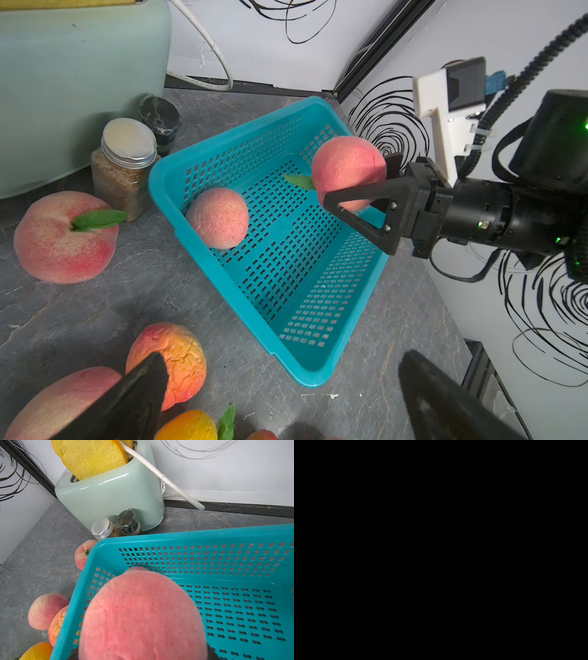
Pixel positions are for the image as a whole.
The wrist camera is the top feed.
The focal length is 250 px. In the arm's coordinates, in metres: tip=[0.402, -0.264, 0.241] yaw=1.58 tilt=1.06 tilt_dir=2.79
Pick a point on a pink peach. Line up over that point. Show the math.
Pink peach: at (346, 163)
Where the gripper would land: (183, 362)
Offset right in the image ≈ 0.086 m
Offset up in the image ≈ 0.149 m
Image right, in the arm's axes = (cos(yaw), sin(yaw)) = (cos(1.58), sin(1.58)) = (-0.009, 1.000)
Image up, in the arm's axes = (-sin(yaw), cos(yaw)) = (-1.000, -0.009)
Move = offset right · image right + offset up · image up = 0.086 · (-0.009, 1.000) + 0.149 · (-1.000, -0.009) = (-0.150, 0.085) m
New position = tip + move = (0.402, -0.264) + (-0.150, 0.085) = (0.252, -0.179) m
Length of the move = √((-0.150)² + 0.085²) = 0.172 m
Lined up before moving (within 0.02 m)? 0.172 ≥ 0.02, so no
